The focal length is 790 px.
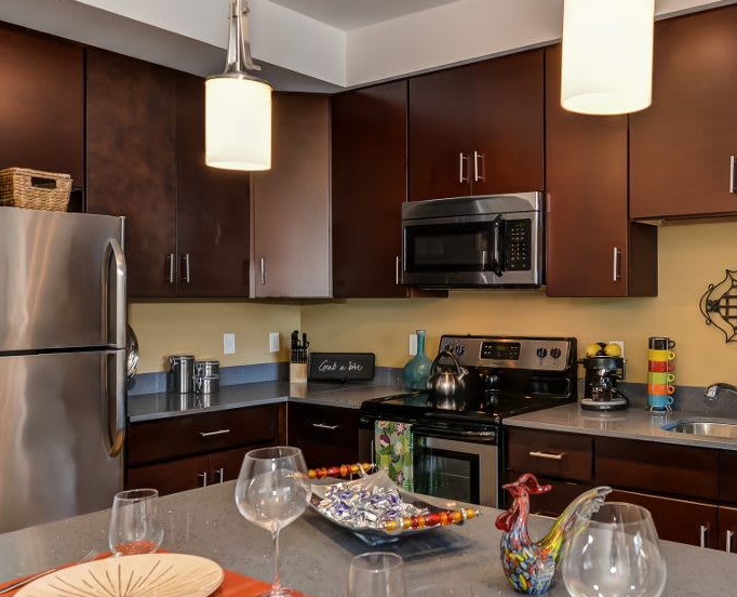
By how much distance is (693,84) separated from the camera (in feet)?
9.41

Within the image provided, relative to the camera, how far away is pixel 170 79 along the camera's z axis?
138 inches

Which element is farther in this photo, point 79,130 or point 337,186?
point 337,186

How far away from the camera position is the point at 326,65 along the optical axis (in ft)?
12.4

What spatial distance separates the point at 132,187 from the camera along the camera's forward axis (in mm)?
3342

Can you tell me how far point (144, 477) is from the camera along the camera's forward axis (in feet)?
10.2

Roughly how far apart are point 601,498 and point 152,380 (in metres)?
3.02

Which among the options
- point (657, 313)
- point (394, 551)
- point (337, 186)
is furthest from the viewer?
point (337, 186)

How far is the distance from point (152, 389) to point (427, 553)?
2.69 metres

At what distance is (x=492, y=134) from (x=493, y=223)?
1.27 feet

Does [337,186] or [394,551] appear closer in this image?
[394,551]

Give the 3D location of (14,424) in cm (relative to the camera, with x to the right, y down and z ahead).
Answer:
(-116, 42, 262)

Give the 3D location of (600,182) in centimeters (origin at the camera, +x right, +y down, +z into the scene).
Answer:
(91, -45, 310)

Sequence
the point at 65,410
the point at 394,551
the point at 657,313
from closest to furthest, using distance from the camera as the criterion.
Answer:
the point at 394,551, the point at 65,410, the point at 657,313

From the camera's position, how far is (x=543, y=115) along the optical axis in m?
3.25

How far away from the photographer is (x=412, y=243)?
3616 millimetres

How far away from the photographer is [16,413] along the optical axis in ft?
8.60

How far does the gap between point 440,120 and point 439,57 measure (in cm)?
27

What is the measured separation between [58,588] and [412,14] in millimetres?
3074

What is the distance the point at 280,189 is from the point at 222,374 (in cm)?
101

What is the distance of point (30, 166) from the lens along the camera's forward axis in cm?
298

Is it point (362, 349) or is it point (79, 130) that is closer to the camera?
point (79, 130)

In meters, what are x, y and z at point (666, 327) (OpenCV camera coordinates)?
(1.23, 0.12, 3.25)
